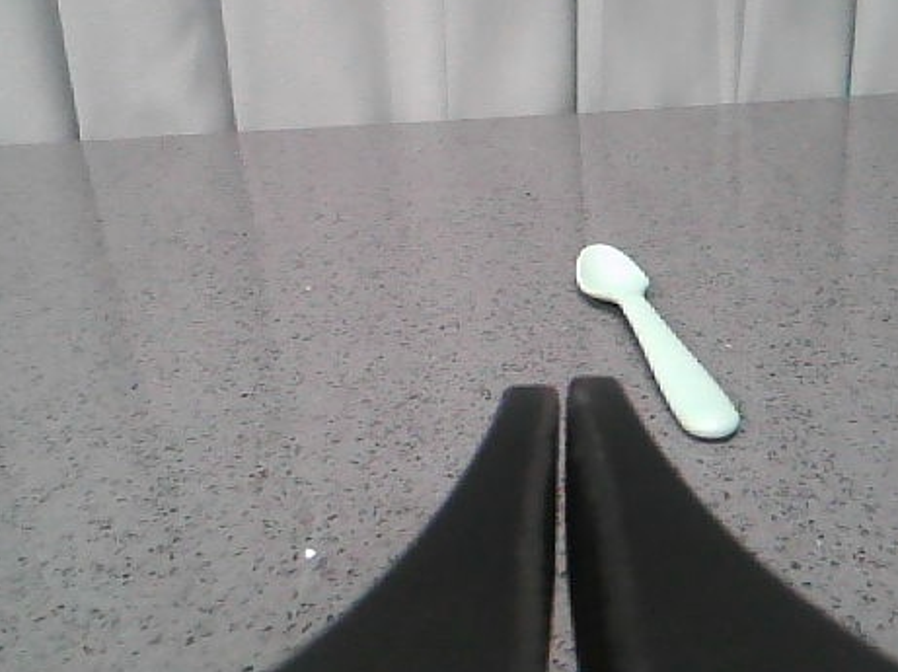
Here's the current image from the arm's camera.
So is the small pale spoon left of the fingers, or right of them?
right
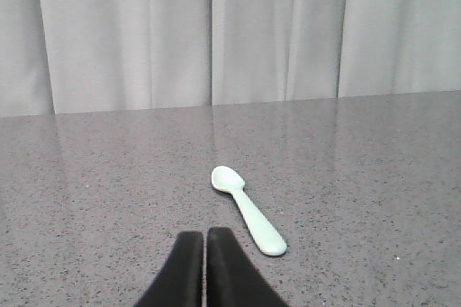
So is the small pale spoon left of the fingers, or right of them?
right
